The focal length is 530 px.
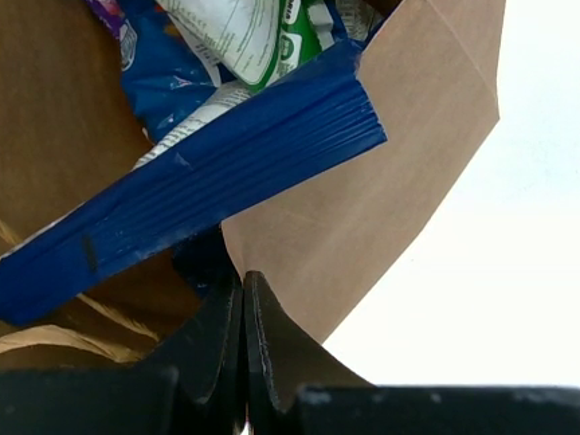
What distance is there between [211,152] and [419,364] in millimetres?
338

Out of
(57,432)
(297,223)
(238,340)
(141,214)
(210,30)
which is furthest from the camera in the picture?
(210,30)

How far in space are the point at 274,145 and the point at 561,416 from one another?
87 millimetres

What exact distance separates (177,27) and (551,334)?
13.69 inches

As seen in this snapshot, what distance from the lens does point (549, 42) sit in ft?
1.344

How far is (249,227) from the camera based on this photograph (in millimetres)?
140

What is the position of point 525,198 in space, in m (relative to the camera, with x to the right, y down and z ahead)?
(0.176, -0.015, 0.410)

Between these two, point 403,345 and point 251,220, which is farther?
point 403,345

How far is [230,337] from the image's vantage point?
0.097 metres

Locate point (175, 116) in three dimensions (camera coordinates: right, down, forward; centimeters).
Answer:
(-6.0, -5.3, 27.3)

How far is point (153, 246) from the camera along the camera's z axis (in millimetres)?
127

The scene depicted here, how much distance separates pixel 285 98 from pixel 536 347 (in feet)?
1.220

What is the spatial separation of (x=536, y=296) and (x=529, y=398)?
1.358ft

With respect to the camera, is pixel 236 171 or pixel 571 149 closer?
pixel 236 171

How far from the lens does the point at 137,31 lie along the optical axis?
265 millimetres

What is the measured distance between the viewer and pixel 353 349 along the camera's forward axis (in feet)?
1.338

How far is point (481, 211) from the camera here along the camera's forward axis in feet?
1.344

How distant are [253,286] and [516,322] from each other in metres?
0.337

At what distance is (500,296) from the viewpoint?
410mm

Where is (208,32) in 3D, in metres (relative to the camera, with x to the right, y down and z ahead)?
(-0.033, -0.075, 0.212)

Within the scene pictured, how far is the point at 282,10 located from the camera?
0.729ft

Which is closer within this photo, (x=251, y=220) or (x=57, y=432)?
(x=57, y=432)

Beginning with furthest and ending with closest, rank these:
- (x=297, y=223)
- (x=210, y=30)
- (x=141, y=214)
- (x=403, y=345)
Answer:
(x=403, y=345), (x=210, y=30), (x=297, y=223), (x=141, y=214)
